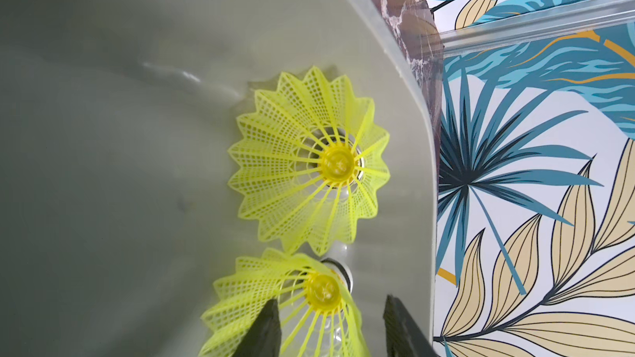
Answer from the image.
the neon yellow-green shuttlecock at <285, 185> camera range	0.120 m
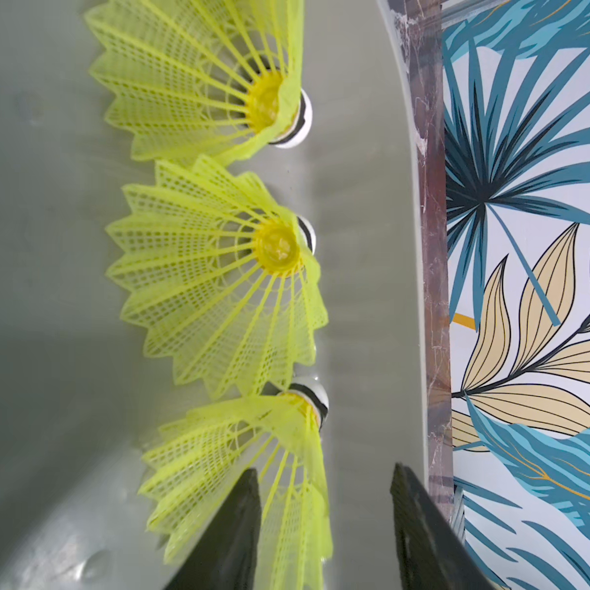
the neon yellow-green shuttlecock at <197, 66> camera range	0.113 m
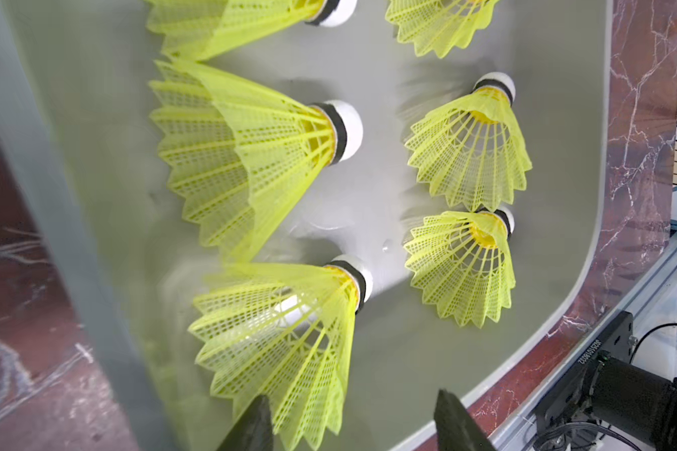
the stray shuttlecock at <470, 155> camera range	0.190 m
